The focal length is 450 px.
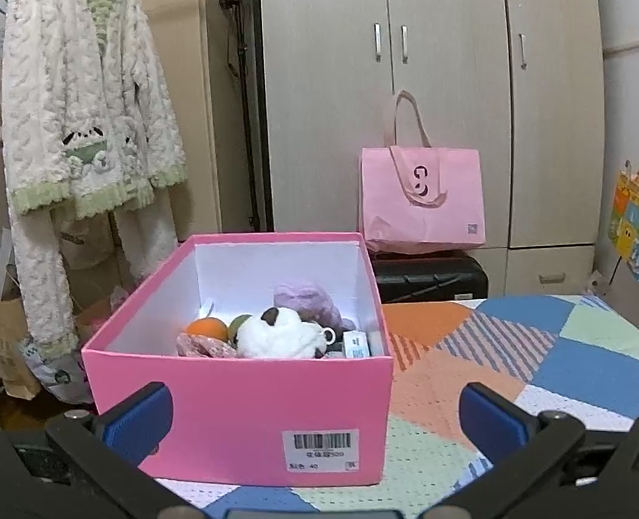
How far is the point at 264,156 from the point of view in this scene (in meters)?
0.976

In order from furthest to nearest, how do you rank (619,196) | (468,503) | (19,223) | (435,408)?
(619,196)
(19,223)
(435,408)
(468,503)

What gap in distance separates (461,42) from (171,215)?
97.7 centimetres

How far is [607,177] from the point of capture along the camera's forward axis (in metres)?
1.221

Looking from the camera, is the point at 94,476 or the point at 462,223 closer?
the point at 94,476

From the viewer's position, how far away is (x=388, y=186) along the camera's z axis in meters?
1.124

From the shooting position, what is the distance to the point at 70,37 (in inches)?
31.26

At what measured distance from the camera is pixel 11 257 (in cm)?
117.1

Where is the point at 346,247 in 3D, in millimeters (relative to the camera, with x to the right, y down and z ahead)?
(32, -14, 526)

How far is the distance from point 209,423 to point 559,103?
4.303ft

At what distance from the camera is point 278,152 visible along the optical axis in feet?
3.887

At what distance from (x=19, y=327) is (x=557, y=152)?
5.505 ft

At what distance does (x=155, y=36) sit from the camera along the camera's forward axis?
3.811 ft

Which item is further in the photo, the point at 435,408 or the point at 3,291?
the point at 3,291

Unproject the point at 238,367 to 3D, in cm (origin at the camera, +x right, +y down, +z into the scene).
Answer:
(-4.8, 6.4, 25.9)

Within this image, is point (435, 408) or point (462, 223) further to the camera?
point (462, 223)

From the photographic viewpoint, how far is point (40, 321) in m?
0.851

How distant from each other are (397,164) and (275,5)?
21.10 inches

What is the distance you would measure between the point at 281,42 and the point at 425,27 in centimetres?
38.8

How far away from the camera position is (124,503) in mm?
61

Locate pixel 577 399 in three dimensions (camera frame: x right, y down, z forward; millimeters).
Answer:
(246, 130, 365)

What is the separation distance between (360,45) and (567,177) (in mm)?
729

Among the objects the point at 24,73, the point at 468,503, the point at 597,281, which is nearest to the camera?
the point at 468,503
